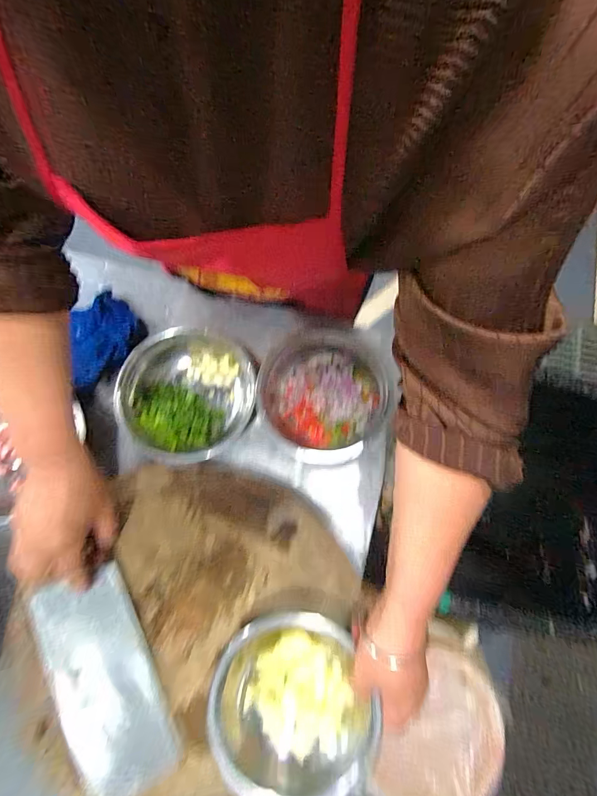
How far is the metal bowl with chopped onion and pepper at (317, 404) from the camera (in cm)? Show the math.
Edges: (325, 326), (325, 467)
True span ≈ 20.4 cm
Span in pixels = 467 - 326 = 141 px
Focal length ≈ 360 px
Depth = focal length × true span / span in pixels = 360 × 20.4 / 141 = 52.1 cm
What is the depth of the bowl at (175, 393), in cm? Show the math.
Edges: (113, 398), (256, 398)
True span ≈ 20.5 cm
Span in pixels = 256 - 113 = 143 px
Depth = focal length × true span / span in pixels = 360 × 20.5 / 143 = 51.6 cm
